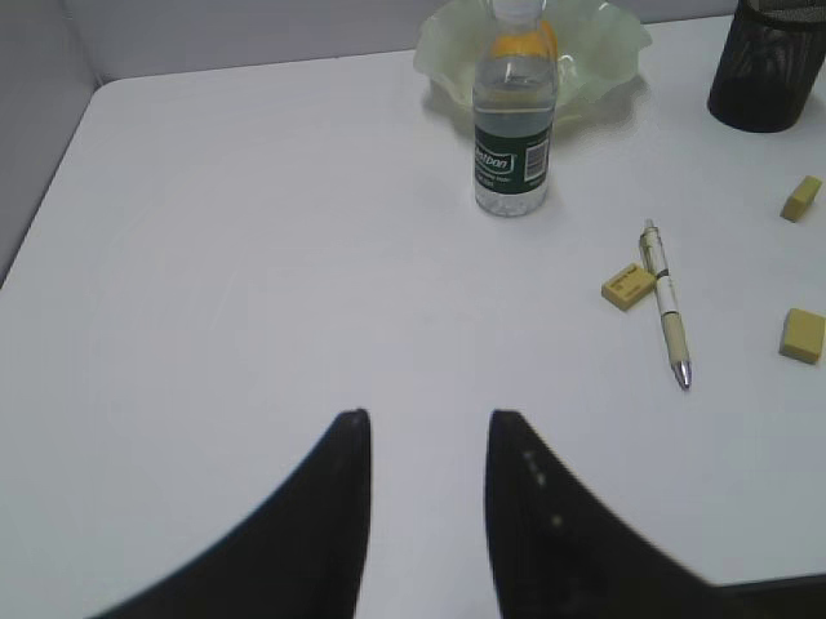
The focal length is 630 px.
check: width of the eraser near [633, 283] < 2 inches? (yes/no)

Yes.

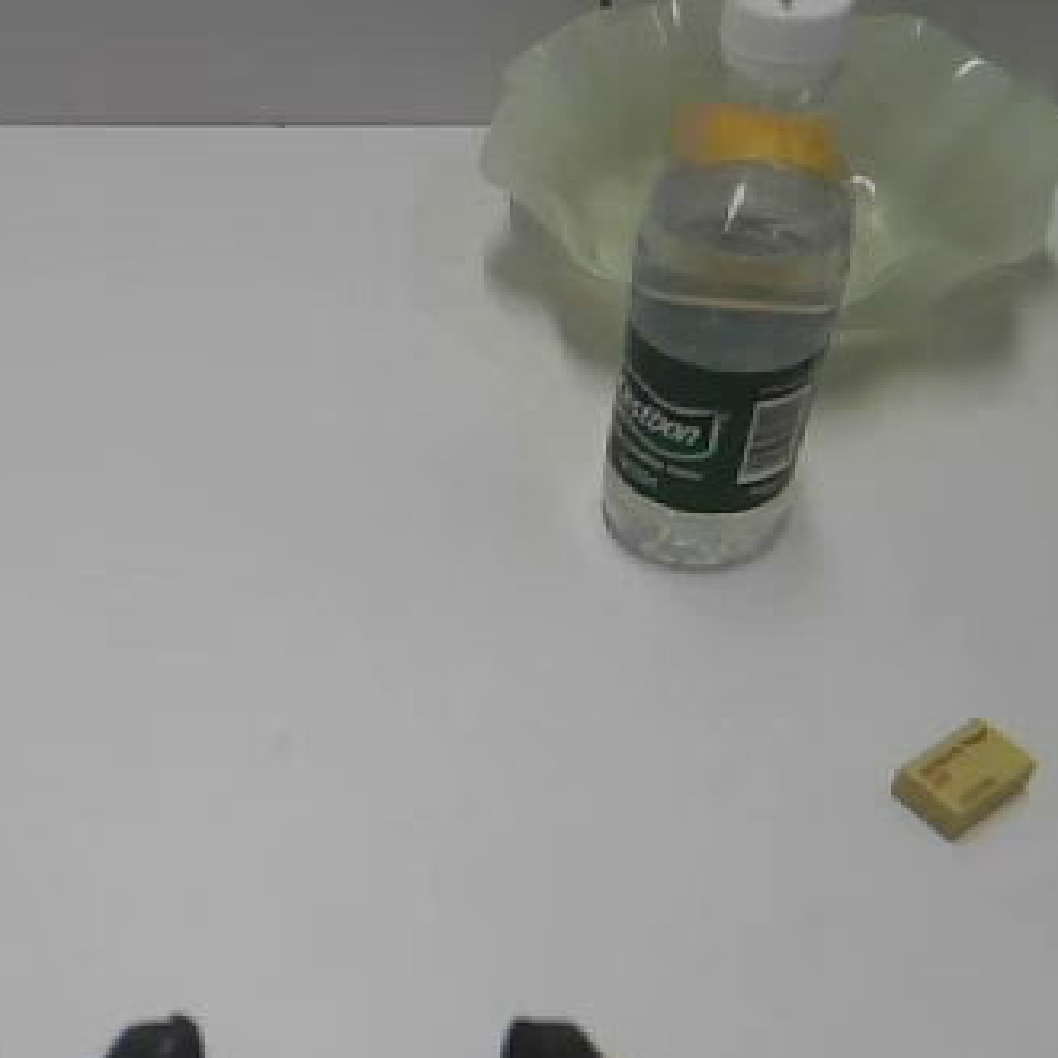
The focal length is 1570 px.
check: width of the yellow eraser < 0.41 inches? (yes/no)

No.

